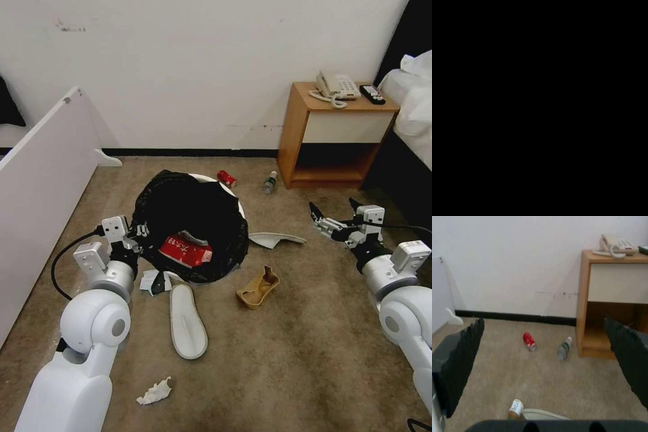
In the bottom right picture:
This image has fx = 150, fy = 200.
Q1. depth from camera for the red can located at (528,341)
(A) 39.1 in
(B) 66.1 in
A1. (A) 39.1 in

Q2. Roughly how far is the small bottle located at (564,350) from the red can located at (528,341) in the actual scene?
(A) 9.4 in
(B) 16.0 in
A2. (A) 9.4 in

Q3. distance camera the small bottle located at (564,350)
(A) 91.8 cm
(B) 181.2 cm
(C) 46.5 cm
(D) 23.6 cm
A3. (A) 91.8 cm

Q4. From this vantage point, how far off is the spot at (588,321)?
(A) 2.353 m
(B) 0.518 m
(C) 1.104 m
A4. (C) 1.104 m

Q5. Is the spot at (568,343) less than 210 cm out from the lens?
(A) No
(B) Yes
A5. (B) Yes

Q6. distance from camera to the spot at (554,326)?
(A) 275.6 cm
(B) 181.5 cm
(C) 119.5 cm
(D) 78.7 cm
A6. (C) 119.5 cm

